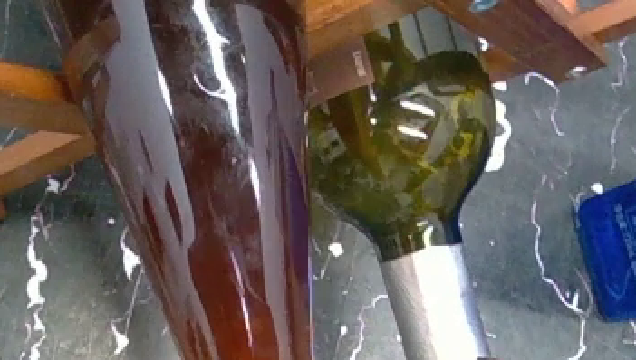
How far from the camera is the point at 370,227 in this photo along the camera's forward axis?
0.886 feet

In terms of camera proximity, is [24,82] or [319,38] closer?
[24,82]

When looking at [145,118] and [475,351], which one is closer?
[145,118]

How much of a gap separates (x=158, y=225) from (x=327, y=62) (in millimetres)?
89

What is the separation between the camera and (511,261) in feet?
1.22

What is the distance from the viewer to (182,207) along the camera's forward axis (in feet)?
0.60

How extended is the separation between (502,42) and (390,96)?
0.04m

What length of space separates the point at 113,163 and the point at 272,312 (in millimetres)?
53

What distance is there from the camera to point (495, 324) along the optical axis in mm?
363

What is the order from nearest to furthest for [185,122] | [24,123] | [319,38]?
[185,122]
[24,123]
[319,38]

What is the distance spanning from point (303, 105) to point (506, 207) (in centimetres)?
20.6

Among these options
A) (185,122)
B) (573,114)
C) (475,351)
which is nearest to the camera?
(185,122)

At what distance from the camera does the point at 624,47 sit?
421mm

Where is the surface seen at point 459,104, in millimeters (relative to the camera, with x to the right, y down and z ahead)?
(45, -24, 265)

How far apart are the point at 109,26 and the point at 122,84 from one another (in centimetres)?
1.4

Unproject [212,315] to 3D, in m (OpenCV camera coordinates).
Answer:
(-0.025, 0.032, 0.180)

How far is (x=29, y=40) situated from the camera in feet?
1.11

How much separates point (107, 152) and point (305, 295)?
6.0cm

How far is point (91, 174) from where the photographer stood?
33.1 centimetres

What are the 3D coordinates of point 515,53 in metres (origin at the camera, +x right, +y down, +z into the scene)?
(0.062, -0.040, 0.265)

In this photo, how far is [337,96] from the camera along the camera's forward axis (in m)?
0.26

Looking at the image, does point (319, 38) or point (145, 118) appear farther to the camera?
point (319, 38)

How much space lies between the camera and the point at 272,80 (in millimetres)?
188
